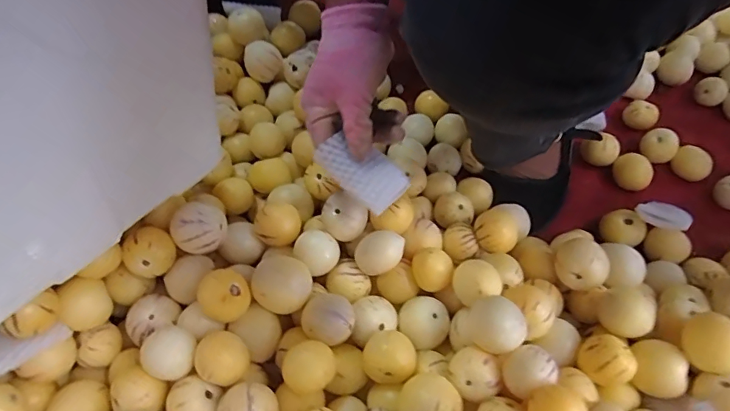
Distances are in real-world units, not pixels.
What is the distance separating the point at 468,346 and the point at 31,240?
0.367 metres

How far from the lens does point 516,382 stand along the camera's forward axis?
1.354 ft

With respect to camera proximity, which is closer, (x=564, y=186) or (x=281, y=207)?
(x=281, y=207)

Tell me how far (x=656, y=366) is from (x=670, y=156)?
1.130 feet

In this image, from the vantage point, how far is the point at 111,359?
46.5 centimetres

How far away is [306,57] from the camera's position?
644mm

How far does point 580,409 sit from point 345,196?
0.930 ft

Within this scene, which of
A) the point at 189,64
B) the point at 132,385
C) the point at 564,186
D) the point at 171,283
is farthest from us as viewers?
the point at 564,186

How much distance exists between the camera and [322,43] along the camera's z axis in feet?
1.347

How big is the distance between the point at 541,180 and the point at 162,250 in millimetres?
459

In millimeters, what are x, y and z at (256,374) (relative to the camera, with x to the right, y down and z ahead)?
(-103, 159, 453)

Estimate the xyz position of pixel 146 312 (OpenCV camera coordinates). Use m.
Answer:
(-0.213, 0.104, 0.466)

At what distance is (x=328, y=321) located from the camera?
17.75 inches

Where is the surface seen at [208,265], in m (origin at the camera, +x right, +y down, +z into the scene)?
(-0.162, 0.063, 0.497)

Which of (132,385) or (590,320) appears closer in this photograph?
(132,385)

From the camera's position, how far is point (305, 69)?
0.648 meters

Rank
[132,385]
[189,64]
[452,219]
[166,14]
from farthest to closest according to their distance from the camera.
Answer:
[452,219], [132,385], [189,64], [166,14]

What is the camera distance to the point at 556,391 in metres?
0.389

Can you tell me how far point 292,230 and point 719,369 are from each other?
1.369ft

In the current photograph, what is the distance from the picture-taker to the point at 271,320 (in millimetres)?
474

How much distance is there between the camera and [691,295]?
519mm

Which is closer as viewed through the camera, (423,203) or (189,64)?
(189,64)

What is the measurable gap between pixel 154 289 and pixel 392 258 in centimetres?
25.2
